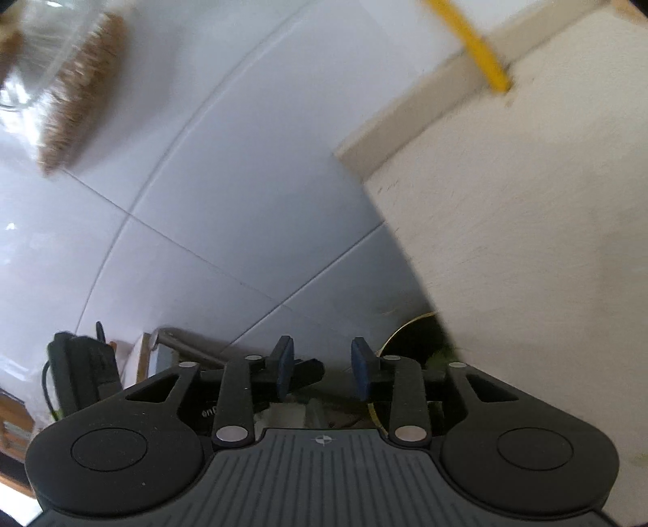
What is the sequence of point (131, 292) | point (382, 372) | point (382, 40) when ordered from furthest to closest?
point (131, 292) > point (382, 40) > point (382, 372)

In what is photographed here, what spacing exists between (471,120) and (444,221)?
0.401ft

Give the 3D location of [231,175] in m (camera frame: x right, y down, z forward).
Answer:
(-0.098, -0.105, 0.299)

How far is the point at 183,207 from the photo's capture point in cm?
31.1

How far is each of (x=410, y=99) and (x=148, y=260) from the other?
0.36 meters

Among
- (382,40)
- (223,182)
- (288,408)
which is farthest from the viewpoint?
(288,408)

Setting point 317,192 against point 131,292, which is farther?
point 131,292

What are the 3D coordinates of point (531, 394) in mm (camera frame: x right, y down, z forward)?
(105, 61, 118)

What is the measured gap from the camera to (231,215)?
33.2 cm

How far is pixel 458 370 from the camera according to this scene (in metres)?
0.09

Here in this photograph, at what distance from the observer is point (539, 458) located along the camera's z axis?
0.135 ft

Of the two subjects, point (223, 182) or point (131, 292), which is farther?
point (131, 292)

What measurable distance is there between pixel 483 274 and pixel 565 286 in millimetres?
55

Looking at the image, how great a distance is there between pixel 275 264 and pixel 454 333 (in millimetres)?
271

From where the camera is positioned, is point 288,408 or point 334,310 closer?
point 334,310

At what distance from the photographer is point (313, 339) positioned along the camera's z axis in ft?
1.70

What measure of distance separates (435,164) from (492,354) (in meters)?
0.18

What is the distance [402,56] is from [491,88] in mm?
100

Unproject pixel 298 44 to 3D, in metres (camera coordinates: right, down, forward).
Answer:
(-0.023, -0.210, 0.219)

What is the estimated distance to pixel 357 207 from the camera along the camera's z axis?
1.165ft

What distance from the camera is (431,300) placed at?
19.0 centimetres

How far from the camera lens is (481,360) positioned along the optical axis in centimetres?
14.7

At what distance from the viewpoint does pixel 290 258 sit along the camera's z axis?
0.39 meters
